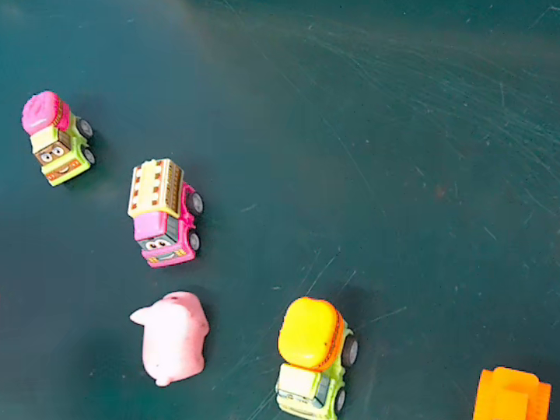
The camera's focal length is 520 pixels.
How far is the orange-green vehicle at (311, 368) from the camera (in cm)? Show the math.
Actual size ≈ 5.2 cm
Endpoints: (299, 416), (329, 302)
Apparent size = √((329 − 299)² + (416 − 302)²) = 118 px
Depth = focal length × actual size ÷ apparent size = 520 × 5.2 ÷ 118 = 22.9 cm
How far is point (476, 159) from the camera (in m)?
0.278
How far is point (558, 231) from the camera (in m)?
0.254
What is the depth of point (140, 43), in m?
0.380
